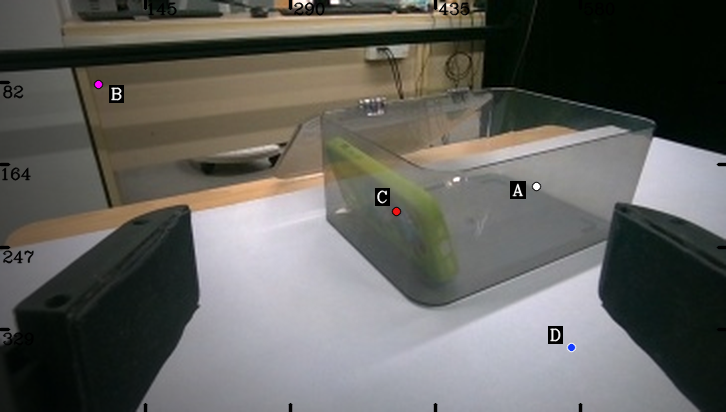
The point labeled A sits 11.3 in from the camera.
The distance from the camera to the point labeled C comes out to 11.1 in.
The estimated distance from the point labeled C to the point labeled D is 5.1 in.
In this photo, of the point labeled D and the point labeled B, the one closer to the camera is the point labeled D.
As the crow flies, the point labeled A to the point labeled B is 50.8 in.
